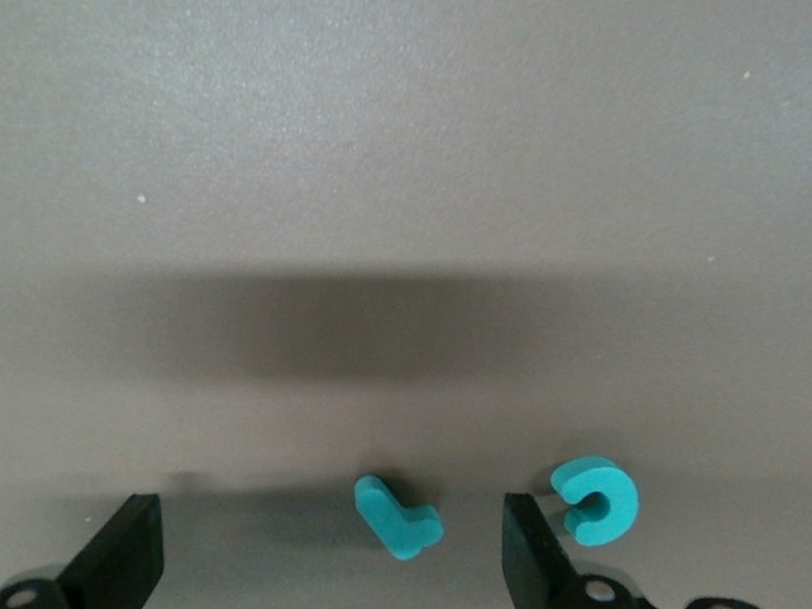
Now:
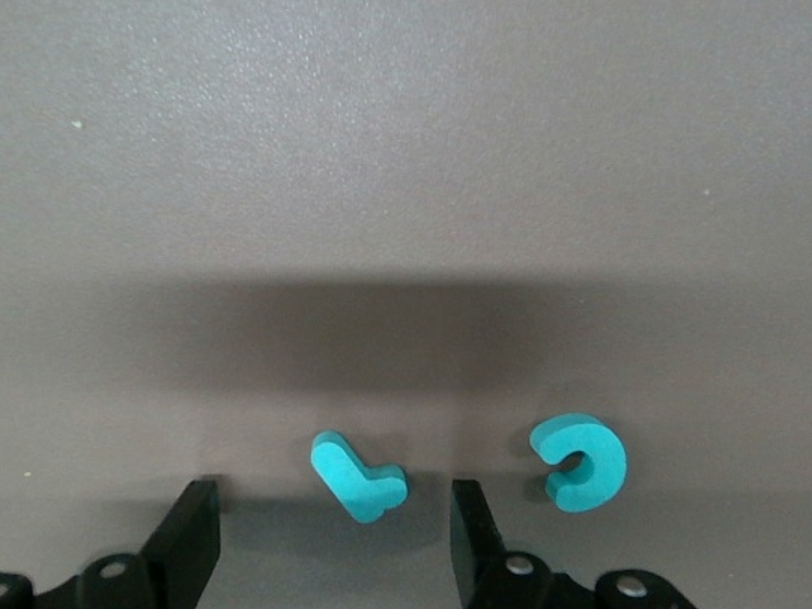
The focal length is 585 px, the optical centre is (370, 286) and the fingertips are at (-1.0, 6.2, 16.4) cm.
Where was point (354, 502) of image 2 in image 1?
[394, 541]
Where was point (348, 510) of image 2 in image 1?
[387, 548]
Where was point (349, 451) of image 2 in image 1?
[389, 495]
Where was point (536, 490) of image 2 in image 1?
[556, 524]
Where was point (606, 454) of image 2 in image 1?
[620, 494]
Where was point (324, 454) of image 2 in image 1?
[367, 500]
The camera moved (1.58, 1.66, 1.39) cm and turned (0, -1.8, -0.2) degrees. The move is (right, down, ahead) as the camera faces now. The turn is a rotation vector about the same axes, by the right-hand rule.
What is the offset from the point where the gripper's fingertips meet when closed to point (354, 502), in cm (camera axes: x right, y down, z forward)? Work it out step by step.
In image 1: (394, 541)
Lens distortion: small
Without the rotation = (394, 541) rotated by (0, 1.8, 0.2) degrees = (412, 542)
Disparity in x = 412 - 354 = 58 px
Pixels from centre = 412 - 370 = 42 px
Depth = (focal length · move right - pixels from centre · move ahead) / disparity = (585 · 1.58 - 42 · 1.39) / 58 = (924.3 - 58.38) / 58 = 865.92 / 58 = 14.9 cm
Right of the camera = (x - centre x) · depth / focal length = (354 - 370) · 14.9 / 585 = -0.4 cm
Down from the camera = (y - centre y) · depth / focal length = (502 - 286) · 14.9 / 585 = 5.5 cm
Offset = (right, down, depth) - fingertips = (-0.4, 5.5, 14.9) - (-1.0, 6.2, 16.4) = (0.6, -0.7, -1.5) cm
If I closed now, would that point be between the fingertips? yes
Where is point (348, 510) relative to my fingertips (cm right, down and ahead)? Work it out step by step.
In image 1: (387, 548)
Lens distortion: small
Without the rotation = (387, 548) rotated by (0, 1.8, 0.2) degrees = (405, 548)
Disparity in x = 405 - 348 = 57 px
Pixels from centre = 405 - 370 = 35 px
Depth = (focal length · move right - pixels from centre · move ahead) / disparity = (585 · 1.58 - 35 · 1.39) / 57 = (924.3 - 48.65) / 57 = 875.65 / 57 = 15.4 cm
Right of the camera = (x - centre x) · depth / focal length = (348 - 370) · 15.4 / 585 = -0.6 cm
Down from the camera = (y - centre y) · depth / focal length = (510 - 286) · 15.4 / 585 = 5.9 cm
Offset = (right, down, depth) - fingertips = (-0.6, 5.9, 15.4) - (-1.0, 6.2, 16.4) = (0.4, -0.3, -1.0) cm
If I closed now, would that point be between the fingertips? yes
